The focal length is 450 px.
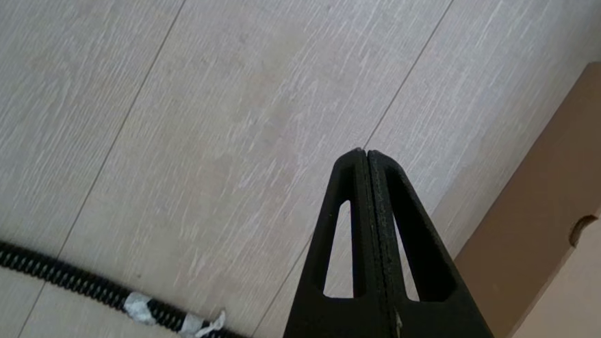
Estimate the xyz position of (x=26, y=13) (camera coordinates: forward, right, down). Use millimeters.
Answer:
(395, -233, -132)

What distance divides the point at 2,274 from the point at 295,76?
1.125 feet

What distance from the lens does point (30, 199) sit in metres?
0.43

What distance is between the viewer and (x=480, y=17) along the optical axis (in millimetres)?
410

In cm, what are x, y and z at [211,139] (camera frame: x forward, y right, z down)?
(42.4, -8.2, -2.8)

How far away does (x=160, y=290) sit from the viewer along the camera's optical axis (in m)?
0.46

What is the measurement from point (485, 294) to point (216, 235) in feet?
0.86

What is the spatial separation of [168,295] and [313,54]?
281mm

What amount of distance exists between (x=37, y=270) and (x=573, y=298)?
0.56m

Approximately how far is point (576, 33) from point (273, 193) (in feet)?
1.09

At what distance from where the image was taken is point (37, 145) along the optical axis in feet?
1.38

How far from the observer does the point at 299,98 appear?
1.375 ft

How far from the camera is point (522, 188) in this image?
16.54 inches

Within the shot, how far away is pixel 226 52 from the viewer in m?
0.41

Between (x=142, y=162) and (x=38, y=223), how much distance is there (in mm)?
117

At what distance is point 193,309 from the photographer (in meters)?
0.46

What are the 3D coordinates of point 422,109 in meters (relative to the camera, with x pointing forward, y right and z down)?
(0.425, 0.119, -0.058)

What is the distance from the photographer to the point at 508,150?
438 millimetres
